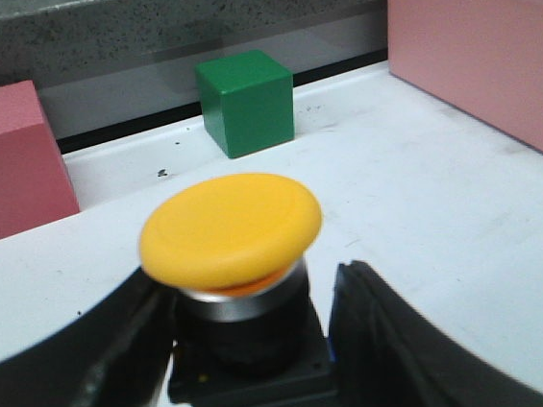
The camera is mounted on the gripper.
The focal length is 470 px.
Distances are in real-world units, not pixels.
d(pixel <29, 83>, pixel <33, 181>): 2.6 inches
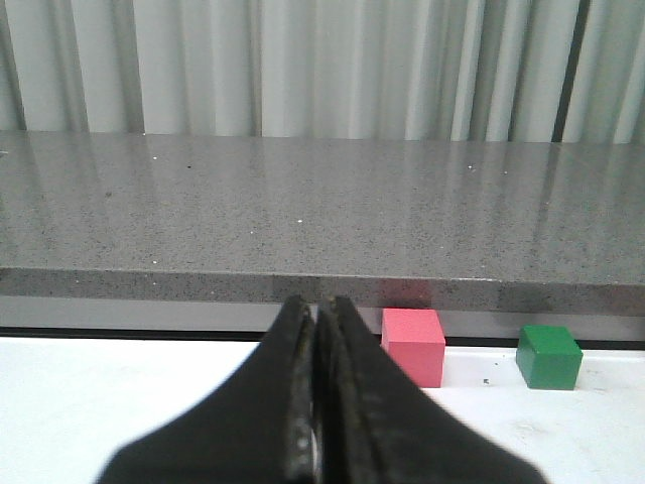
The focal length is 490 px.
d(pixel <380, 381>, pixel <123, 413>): 19.6 inches
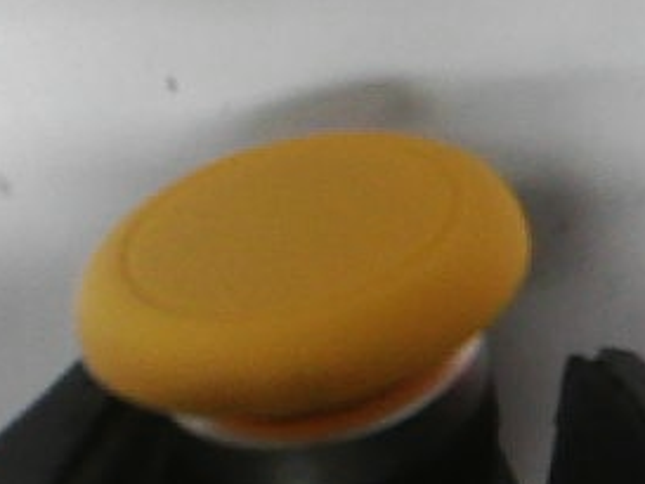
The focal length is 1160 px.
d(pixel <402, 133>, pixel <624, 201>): 1.2 inches
